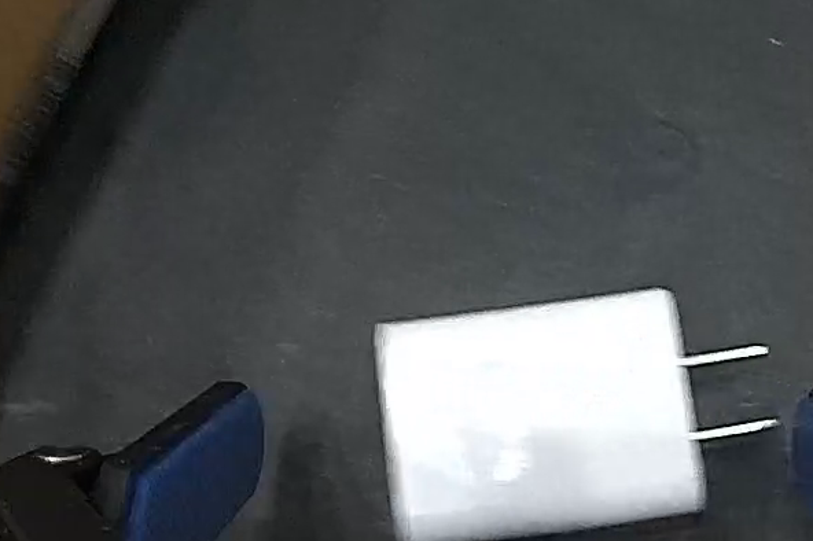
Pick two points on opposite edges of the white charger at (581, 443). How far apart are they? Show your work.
Actual span ~ 3.4 cm
Endpoints: (563, 303), (592, 526)
Span in the image = sqrt((592 - 563)**2 + (526 - 303)**2) = 225 px
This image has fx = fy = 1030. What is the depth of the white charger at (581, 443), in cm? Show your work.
Depth = focal length * actual span / span in the image = 1030 * 3.4 / 225 = 15.6 cm
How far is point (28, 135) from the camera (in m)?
0.18
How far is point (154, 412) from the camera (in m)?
0.17
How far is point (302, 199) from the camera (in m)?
0.18
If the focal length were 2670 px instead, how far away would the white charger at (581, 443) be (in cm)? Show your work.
Depth = focal length * actual span / span in the image = 2670 * 3.4 / 225 = 40.3 cm
